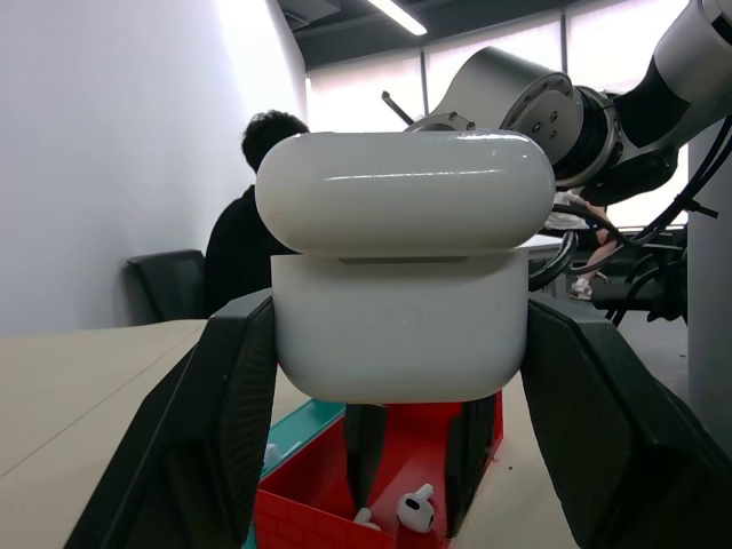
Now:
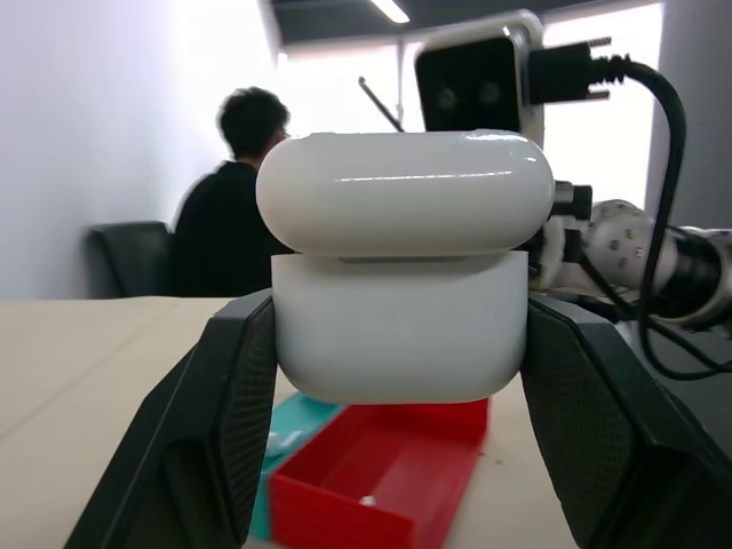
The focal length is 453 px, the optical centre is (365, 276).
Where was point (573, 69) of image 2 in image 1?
moved
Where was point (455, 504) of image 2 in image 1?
[461, 513]
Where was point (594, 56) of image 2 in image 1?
moved
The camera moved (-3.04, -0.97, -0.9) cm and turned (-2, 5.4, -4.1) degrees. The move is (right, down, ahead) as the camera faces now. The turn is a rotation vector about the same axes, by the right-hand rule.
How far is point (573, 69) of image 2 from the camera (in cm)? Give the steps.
Match in image 1: it moved, so can't triangulate
Depth by eye ≈ 15.7 cm
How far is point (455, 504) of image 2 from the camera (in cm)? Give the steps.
Match in image 1: (461, 513)
Lens distortion: small
Corrected for the turn = (461, 513) rotated by (2, -5.4, 4.1) degrees = (400, 495)
Parallax in x = 400 - 455 = -55 px
Pixels from centre = 400 - 365 = 35 px
Depth = (focal length * move right - pixels from centre * move ahead) / parallax = (453 * (-3.04) - 35 * (-0.9)) / (-55) = (-1377.12 - (-31.5)) / (-55) = -1345.62 / (-55) = 24.5 cm
